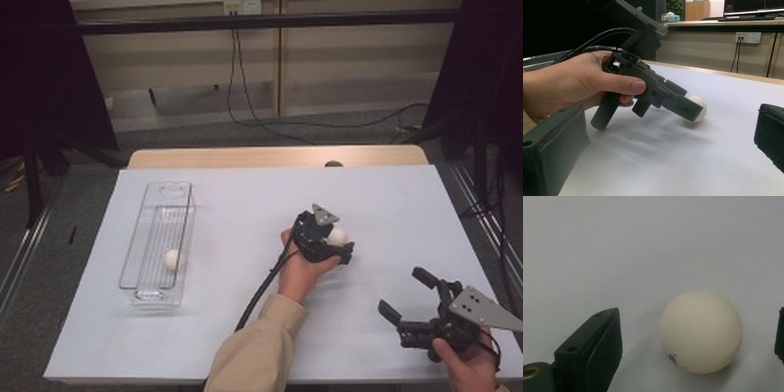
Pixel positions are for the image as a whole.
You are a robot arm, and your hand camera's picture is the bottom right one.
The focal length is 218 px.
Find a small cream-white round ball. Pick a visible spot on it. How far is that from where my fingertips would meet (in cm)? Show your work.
Where the fingertips would meet: at (696, 320), depth ≈ 11.2 cm
Small cream-white round ball: at (702, 333), depth ≈ 9.0 cm
Forward = object depth - fingertip depth = 9.0 - 11.2 = -2.2 cm
Right of the fingertips ≈ 0.0 cm
Down from the fingertips ≈ 0.4 cm
Total distance = sqrt(forward^2 + right^2 + down^2) = sqrt((-2.2)^2 + 0.0^2 + 0.4^2) = 2.2 cm
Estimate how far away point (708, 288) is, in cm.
15.1
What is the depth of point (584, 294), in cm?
13.8
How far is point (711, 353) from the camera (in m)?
0.091
